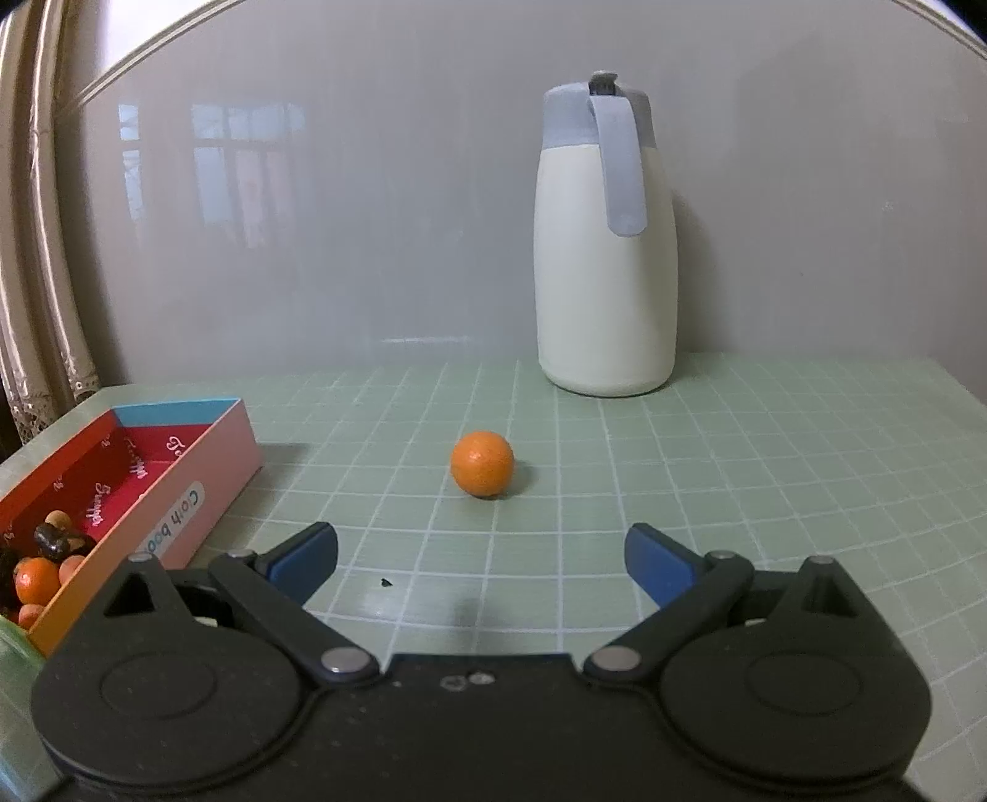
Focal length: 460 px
Q1. Choose the object that is smaller in real life, the small orange at <481, 463> or the jug.
[A] the small orange
[B] the jug
A1. A

Q2. Would moving the box at <169, 502> left or right bring it to the horizontal centre of the image?
[A] left
[B] right
A2. B

Q3. Horizontally in the photo, is the path from the small orange at <481, 463> to the box at <169, 502> to the right or to the left?
[A] left
[B] right
A3. A

Q4. To bring the jug to the box at <169, 502>, should the robot move it toward the left or the right side of the image?
[A] left
[B] right
A4. A

Q5. Along the camera's depth axis, is the jug closer or farther than the box at <169, 502>?
[A] closer
[B] farther
A5. B

Q6. Tell me whether the jug needs to go down or up in the image to reach the box at <169, 502>.
[A] up
[B] down
A6. B

Q7. If the robot picked up the small orange at <481, 463> and carried it over to the jug, would it move up or down in the image?
[A] down
[B] up
A7. B

